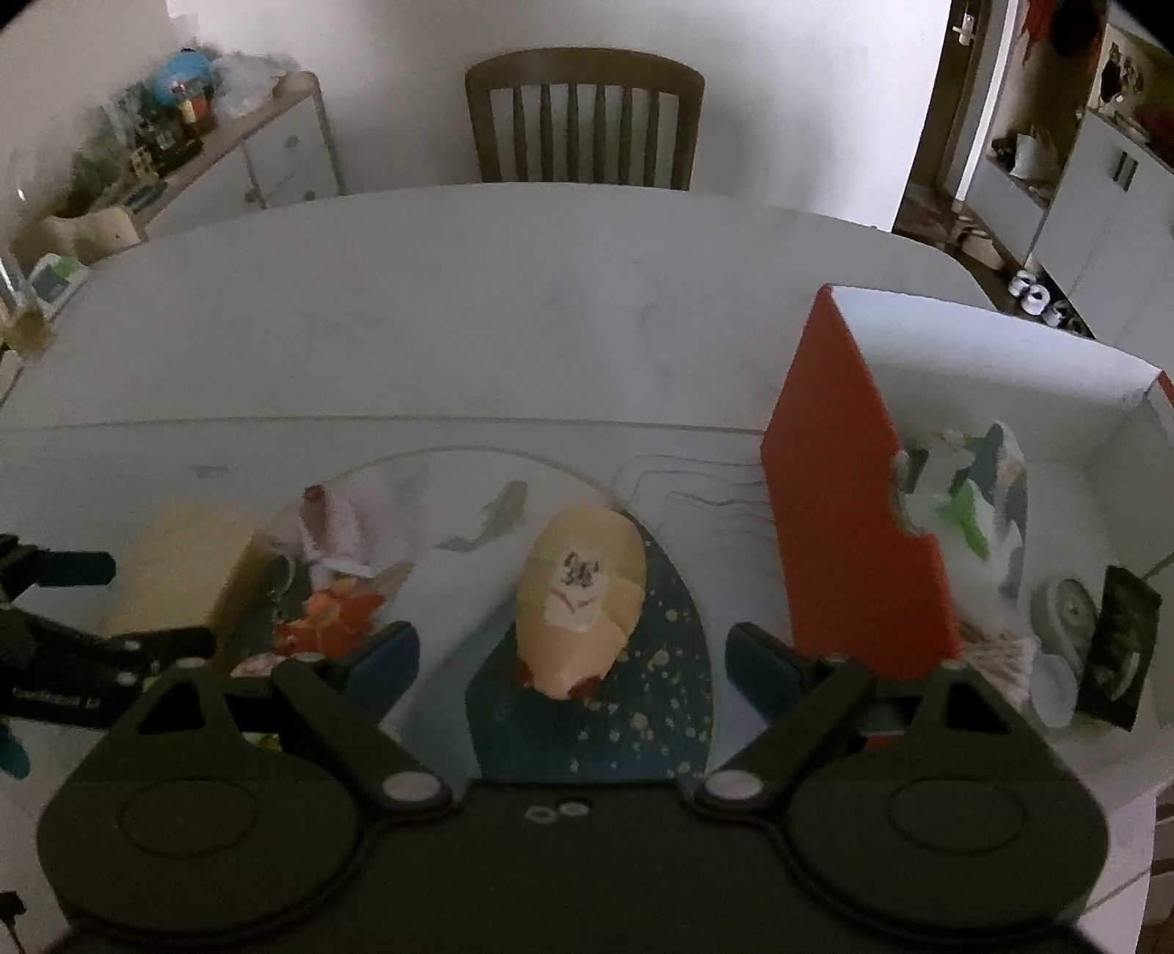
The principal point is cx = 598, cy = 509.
Hey, could you tell me where the tan toy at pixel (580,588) sits relative to the gripper camera? Give me x, y, z in centimetres, with the axes defined as x right, y up, z backward.
0.2, -3.0, -19.2
